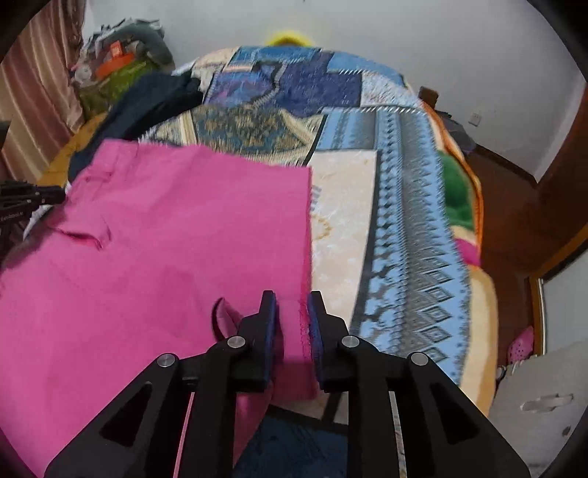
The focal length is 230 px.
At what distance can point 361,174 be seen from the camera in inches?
9.88

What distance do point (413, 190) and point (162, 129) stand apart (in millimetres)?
365

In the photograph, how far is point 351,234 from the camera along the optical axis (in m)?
0.188

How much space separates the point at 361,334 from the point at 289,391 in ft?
0.185

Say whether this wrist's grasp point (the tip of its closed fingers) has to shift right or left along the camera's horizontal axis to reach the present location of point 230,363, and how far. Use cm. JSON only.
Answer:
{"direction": "left", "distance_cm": 2.0}

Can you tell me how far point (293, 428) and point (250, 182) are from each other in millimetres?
227

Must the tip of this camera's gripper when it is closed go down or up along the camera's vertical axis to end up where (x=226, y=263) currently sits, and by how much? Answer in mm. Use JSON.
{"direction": "up", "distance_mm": 22}

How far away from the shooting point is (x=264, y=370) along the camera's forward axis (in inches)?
2.64

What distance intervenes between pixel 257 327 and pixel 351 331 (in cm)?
7.3

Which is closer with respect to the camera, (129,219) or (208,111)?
(129,219)

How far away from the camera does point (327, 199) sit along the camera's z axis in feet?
0.763

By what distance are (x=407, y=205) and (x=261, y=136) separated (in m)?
0.229

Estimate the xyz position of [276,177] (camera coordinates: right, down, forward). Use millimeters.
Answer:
(-12, -75, 251)

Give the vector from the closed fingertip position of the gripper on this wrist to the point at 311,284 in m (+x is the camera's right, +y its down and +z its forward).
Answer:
(0.016, -0.008, 0.029)

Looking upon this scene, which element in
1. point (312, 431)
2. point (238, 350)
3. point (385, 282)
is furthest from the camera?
point (385, 282)

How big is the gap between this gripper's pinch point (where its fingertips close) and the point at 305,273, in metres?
0.036

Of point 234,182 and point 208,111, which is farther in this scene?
point 208,111

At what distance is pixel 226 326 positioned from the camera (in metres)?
0.119

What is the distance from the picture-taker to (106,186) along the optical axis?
214 mm

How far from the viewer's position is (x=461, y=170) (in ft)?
0.730

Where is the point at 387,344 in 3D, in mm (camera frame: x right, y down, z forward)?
(62, 63, 121)

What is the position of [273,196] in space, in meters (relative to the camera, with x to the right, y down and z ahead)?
(-0.013, -0.047, 0.223)

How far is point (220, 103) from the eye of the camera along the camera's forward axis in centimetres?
34.1

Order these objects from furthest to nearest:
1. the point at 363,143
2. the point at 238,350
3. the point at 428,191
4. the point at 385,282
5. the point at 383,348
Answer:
the point at 363,143 → the point at 428,191 → the point at 385,282 → the point at 383,348 → the point at 238,350

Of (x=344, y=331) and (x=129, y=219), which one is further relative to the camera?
(x=129, y=219)

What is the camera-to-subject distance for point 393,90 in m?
0.333

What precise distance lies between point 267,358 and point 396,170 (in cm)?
25.7
